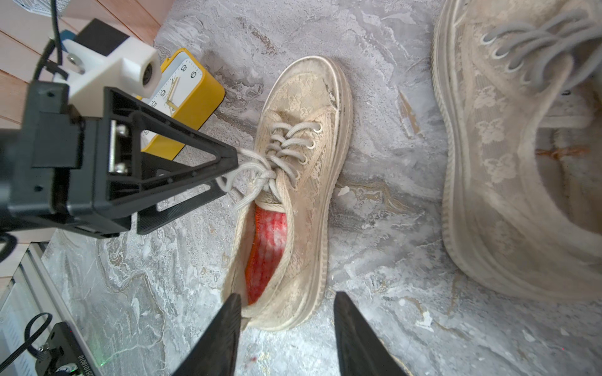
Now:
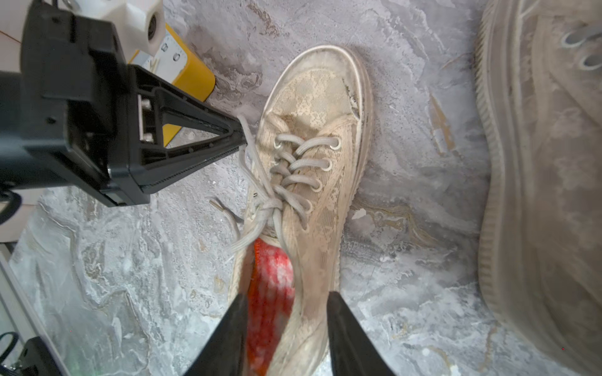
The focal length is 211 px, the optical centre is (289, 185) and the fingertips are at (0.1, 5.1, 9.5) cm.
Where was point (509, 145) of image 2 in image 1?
[453, 120]
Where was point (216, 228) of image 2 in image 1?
[224, 213]
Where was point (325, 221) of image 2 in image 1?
[310, 187]
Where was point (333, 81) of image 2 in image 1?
[316, 82]
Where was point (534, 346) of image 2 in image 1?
[483, 280]
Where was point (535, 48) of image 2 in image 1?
[464, 47]
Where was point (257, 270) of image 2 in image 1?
[257, 236]
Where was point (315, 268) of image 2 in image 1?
[302, 220]
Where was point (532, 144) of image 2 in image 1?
[464, 115]
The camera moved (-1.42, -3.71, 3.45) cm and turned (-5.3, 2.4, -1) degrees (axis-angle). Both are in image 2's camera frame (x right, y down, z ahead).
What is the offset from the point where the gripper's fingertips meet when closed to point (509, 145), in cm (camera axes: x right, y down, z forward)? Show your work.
Match in image 1: (453, 120)
Lens distortion: small
With the camera's turn undone = (453, 120) rotated by (5.3, -2.4, 1) degrees = (445, 103)
Parallax in x = 445 - 509 = -64 px
Pixels from centre = 445 - 289 = 156 px
Depth = (focal length · move right - pixels from centre · move ahead) / parallax = (211 · (-1.42) - 156 · 3.45) / (-64) = (-299.62 - 538.2) / (-64) = -837.82 / (-64) = 13.1 cm
Right of the camera ≈ 13.8 cm
Down from the camera ≈ -2.3 cm
From the fingertips = (right, down, depth) - fingertips = (13.8, -2.3, 13.1) - (0.1, 5.1, 9.5) = (13.7, -7.4, 3.6) cm
Between the fingers? no
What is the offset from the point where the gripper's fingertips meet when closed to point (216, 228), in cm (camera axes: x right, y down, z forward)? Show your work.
Match in image 1: (224, 213)
Lens distortion: small
With the camera's turn undone = (224, 213) rotated by (5.3, -2.4, 1) degrees = (214, 192)
Parallax in y = 192 - 228 = -36 px
Pixels from centre = 192 - 185 = 7 px
Depth = (focal length · move down - pixels from centre · move ahead) / parallax = (211 · (-3.71) - 7 · 3.45) / (-36) = (-782.81 - 24.15) / (-36) = -806.96 / (-36) = 22.4 cm
Right of the camera ≈ -7.7 cm
Down from the camera ≈ 4.3 cm
From the fingertips = (right, down, depth) - fingertips = (-7.7, 4.3, 22.4) - (0.1, 5.1, 9.5) = (-7.8, -0.8, 12.9) cm
Between the fingers? no
